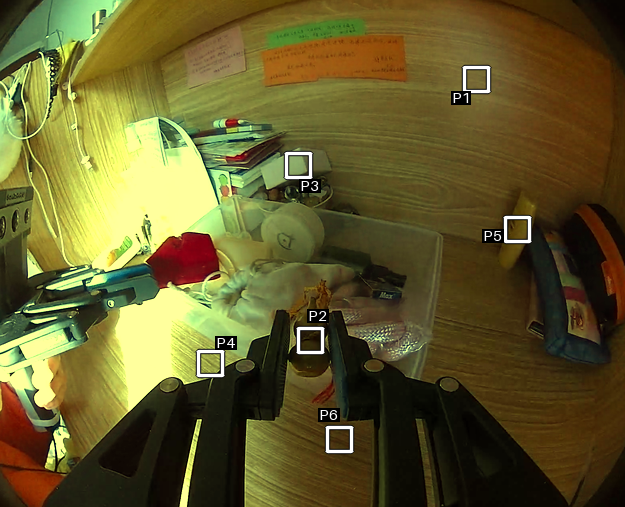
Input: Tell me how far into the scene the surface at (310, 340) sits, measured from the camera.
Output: Approximately 10.7 cm.
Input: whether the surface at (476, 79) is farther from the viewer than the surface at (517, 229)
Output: No
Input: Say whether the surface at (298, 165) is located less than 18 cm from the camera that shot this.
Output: No
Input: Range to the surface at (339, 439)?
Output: About 14.7 cm from the camera.
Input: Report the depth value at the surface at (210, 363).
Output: That's 20.6 cm.
